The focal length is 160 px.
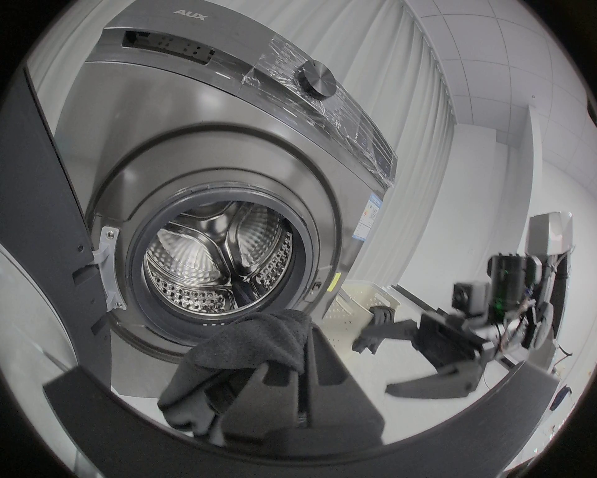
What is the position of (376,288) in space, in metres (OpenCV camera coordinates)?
(0.502, 0.318, 0.945)

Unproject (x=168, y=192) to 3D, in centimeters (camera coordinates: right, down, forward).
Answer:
(-16.1, -5.8, 16.6)

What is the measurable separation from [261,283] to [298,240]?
0.343 m

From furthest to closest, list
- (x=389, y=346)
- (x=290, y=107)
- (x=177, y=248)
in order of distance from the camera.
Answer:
(x=389, y=346)
(x=177, y=248)
(x=290, y=107)

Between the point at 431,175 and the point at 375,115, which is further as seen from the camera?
the point at 431,175

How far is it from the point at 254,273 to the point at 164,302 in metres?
0.388

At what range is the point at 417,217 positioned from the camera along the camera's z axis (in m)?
1.574

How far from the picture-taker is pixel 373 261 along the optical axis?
1.410m

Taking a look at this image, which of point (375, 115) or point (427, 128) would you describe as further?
point (427, 128)

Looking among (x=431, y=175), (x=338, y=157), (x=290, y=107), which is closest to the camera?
(x=290, y=107)

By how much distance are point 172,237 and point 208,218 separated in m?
0.135

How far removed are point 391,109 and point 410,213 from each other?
40.22 inches

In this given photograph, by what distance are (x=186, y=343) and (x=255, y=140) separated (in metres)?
0.385

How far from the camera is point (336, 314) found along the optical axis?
2.370ft

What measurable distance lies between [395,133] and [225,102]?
3.993 feet

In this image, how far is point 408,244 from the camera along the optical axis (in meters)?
1.713

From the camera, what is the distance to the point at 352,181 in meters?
0.314

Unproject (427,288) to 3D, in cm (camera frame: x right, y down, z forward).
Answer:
(170.6, 65.2, 171.9)

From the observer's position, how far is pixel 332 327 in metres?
0.727

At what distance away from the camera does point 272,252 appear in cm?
61.7

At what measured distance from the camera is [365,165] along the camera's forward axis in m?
0.310

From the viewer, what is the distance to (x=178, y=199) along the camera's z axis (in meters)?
0.174

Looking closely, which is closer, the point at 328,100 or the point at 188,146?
the point at 188,146
